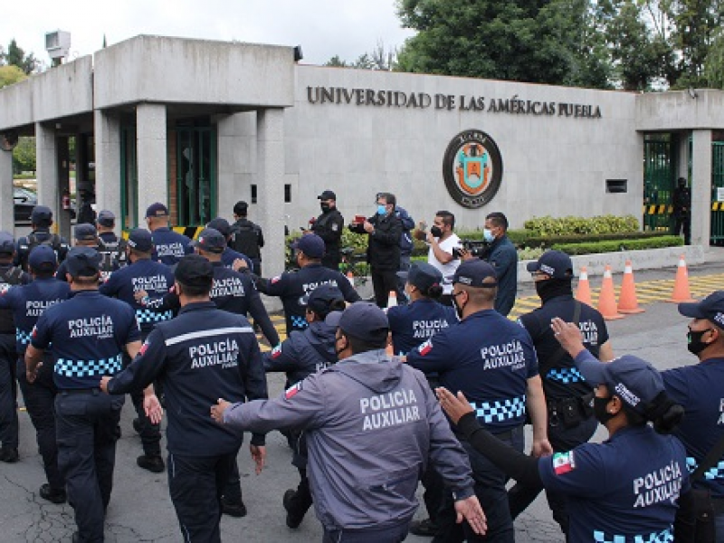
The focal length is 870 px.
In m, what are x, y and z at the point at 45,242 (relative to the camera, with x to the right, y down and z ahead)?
(-3.47, -0.31, 9.54)

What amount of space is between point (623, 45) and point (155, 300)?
3485cm

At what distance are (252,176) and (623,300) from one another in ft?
23.5

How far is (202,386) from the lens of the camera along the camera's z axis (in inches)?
191

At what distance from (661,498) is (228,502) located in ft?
12.1

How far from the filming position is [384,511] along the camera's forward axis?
148 inches

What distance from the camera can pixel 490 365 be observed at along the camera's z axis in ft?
16.2

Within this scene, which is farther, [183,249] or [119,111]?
[119,111]

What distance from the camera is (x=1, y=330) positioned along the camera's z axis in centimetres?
748

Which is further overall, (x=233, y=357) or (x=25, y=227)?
(x=25, y=227)

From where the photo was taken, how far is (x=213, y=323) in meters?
4.90

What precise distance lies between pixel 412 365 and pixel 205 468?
51.2 inches

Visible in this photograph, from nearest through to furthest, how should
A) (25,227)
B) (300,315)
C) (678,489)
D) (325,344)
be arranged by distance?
(678,489) → (325,344) → (300,315) → (25,227)

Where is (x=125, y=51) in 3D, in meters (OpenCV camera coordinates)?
(-3.73, -3.47, 13.72)

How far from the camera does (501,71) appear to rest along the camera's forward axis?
106 ft

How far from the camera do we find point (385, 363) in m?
3.93

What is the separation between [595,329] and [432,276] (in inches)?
44.7

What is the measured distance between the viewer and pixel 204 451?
4.78 meters

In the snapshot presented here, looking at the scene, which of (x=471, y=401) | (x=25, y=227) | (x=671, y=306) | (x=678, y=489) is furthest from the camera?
(x=25, y=227)

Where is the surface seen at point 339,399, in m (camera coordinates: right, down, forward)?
(-0.10, 0.56, 3.78)

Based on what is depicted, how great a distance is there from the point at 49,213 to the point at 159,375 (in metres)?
5.79

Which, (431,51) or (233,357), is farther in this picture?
(431,51)

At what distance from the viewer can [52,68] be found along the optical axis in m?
17.2
